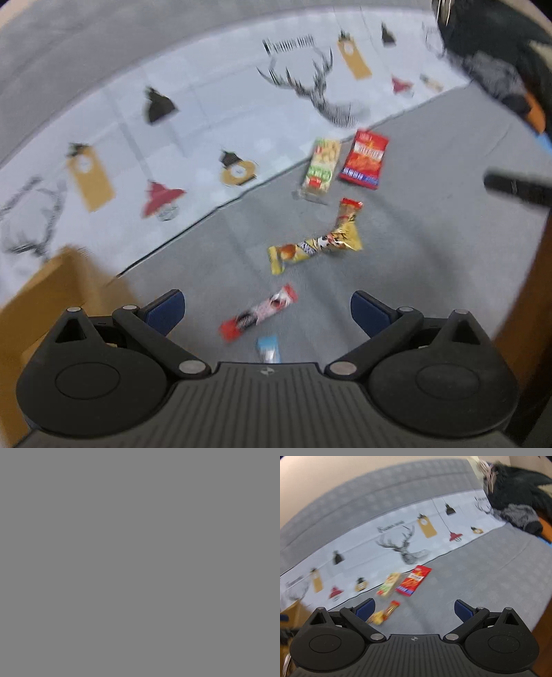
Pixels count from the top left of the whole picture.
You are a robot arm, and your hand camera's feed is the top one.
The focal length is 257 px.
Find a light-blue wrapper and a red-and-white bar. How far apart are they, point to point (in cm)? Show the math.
Light-blue wrapper: at (268, 350), depth ~ 27.9 cm
Red-and-white bar: at (259, 315), depth ~ 30.1 cm
Gap across the image ~ 3.9 cm
Depth gap = 30.1 - 27.9 = 2.2 cm
Total distance = sqrt(gap across the image**2 + depth gap**2) = sqrt(3.9**2 + 2.2**2) = 4.5 cm
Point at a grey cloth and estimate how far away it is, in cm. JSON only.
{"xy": [431, 193], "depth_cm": 36.9}
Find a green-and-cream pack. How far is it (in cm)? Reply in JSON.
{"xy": [321, 166], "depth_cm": 38.3}
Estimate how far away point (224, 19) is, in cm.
34.9
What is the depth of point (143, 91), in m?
0.35
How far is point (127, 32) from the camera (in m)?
0.28
